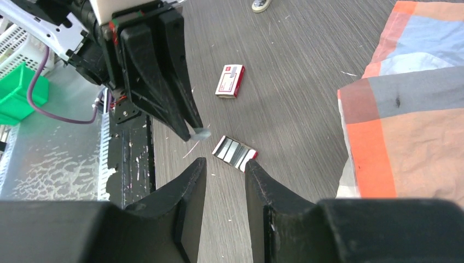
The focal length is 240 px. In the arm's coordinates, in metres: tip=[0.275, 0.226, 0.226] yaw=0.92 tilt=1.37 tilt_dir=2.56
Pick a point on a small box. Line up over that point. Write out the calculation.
Small box: at (231, 79)
Where the gripper would land: (280, 214)
Error right in the image ≈ -0.064 m
Error up in the image ≈ 0.248 m
Image right, in the arm's axes = (cos(yaw), sin(yaw)) = (cos(0.92), sin(0.92)) = (0.606, 0.796)
Image up, in the arm's axes = (-sin(yaw), cos(yaw)) = (-0.796, 0.606)
Move = error right × image right + error up × image up = -0.064 × (0.606, 0.796) + 0.248 × (-0.796, 0.606) = (-0.236, 0.099) m
New position = tip + move = (0.275, 0.226) + (-0.236, 0.099) = (0.039, 0.325) m
Length of the move = √((-0.236)² + 0.099²) = 0.256 m
Lined up before the move (within 0.02 m)? 0.256 ≥ 0.02, so no
